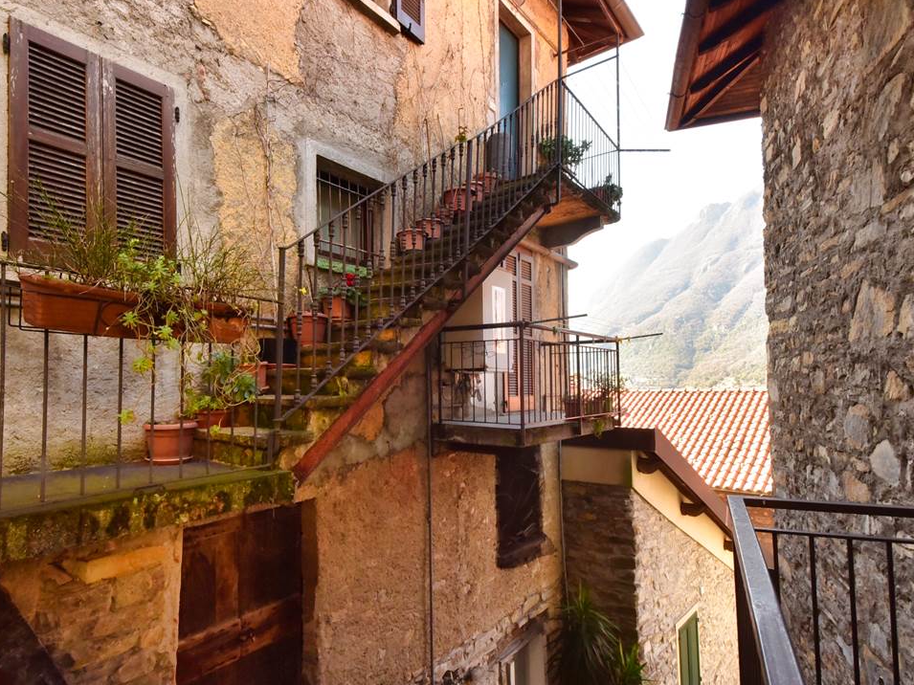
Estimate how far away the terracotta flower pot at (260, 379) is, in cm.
392.0
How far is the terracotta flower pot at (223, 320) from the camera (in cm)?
305.5
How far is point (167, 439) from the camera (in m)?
3.221
